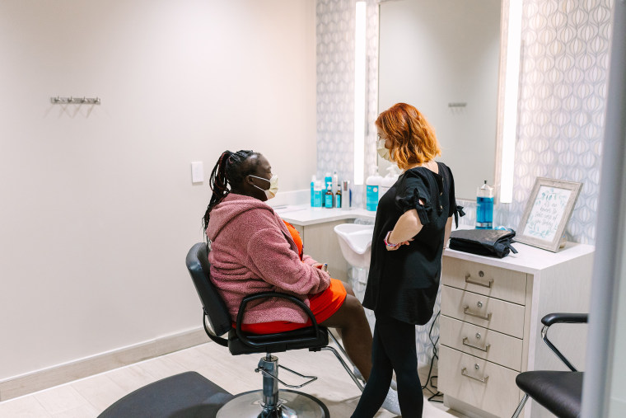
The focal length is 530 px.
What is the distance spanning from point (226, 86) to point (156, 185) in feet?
2.24

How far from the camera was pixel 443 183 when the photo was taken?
1809 mm

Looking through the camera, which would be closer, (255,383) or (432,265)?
(432,265)

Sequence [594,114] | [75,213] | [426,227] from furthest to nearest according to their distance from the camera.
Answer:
1. [75,213]
2. [594,114]
3. [426,227]

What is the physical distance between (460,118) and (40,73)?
1947 millimetres

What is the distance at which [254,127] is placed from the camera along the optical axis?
10.2 ft

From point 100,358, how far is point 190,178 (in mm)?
1020

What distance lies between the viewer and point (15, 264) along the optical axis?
2.36 m

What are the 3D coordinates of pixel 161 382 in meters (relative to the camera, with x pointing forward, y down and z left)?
(2.53, 0.83, 0.72)

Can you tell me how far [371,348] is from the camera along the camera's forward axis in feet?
6.76

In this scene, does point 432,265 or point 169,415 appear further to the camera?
point 169,415

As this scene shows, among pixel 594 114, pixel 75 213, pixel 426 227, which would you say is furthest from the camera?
pixel 75 213

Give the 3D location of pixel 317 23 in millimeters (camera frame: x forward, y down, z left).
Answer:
(3273, -1148, -28)

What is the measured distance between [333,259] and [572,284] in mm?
1295

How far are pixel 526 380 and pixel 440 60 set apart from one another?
1.62 meters

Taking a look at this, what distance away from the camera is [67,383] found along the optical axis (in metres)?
2.54

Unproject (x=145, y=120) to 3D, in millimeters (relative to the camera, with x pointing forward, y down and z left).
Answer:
(2674, -446, 848)

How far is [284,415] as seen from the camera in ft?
6.99

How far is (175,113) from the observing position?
278 centimetres

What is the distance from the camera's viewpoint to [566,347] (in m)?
2.08

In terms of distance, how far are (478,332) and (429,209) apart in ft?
2.41

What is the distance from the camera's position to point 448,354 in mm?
2246

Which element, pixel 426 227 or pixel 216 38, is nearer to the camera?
pixel 426 227
